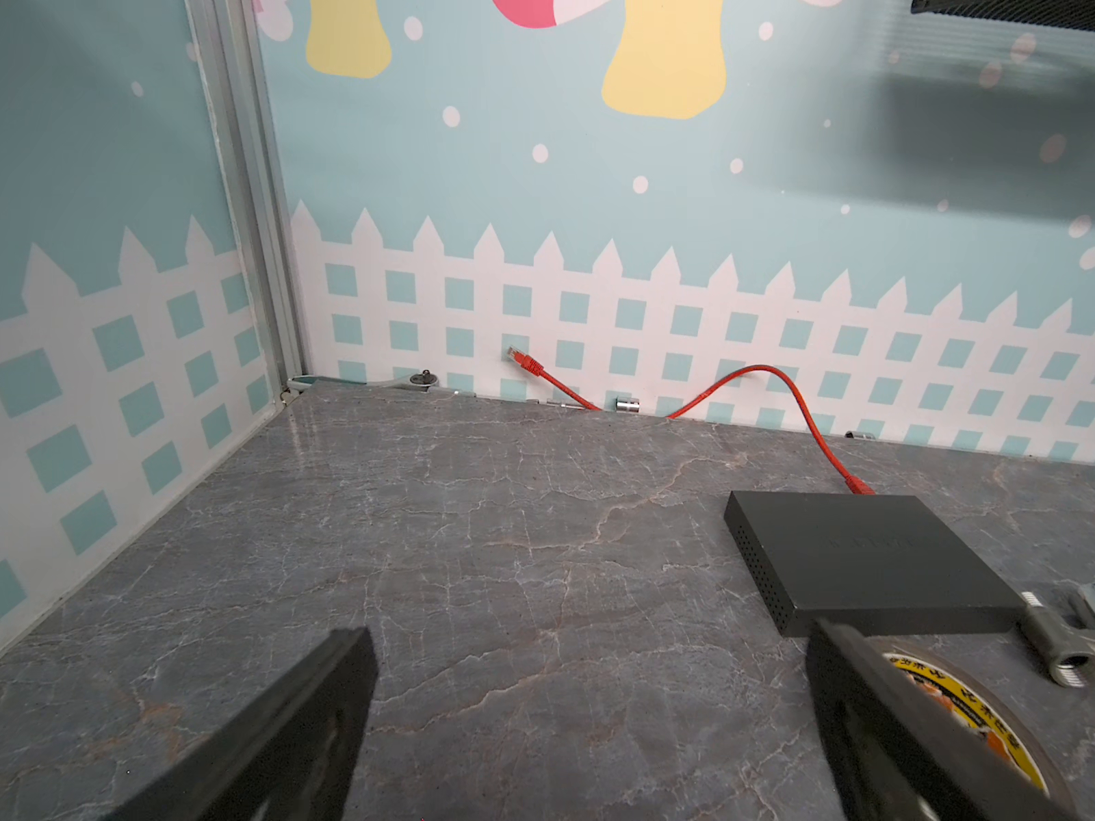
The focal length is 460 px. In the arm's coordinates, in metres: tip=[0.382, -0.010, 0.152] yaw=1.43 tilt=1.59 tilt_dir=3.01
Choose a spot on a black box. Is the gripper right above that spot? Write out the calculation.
Black box: pixel (862, 562)
Where the gripper would land: below the image
Gap right in the image ≈ 0.195 m
Gap up in the image ≈ 0.164 m
Image right, in the arm's axes = (cos(yaw), sin(yaw)) = (cos(1.43), sin(1.43)) = (0.140, 0.990)
Image up, in the arm's axes = (-sin(yaw), cos(yaw)) = (-0.990, 0.140)
Move = gap right × image right + gap up × image up = 0.195 × (0.140, 0.990) + 0.164 × (-0.990, 0.140) = (-0.135, 0.216) m
Goal = tip + move = (0.382, -0.010) + (-0.135, 0.216) = (0.247, 0.206) m
Distance to move = √((-0.135)² + 0.216²) = 0.255 m
Lined up (within 0.02 m)? 0.255 ≥ 0.02, so no
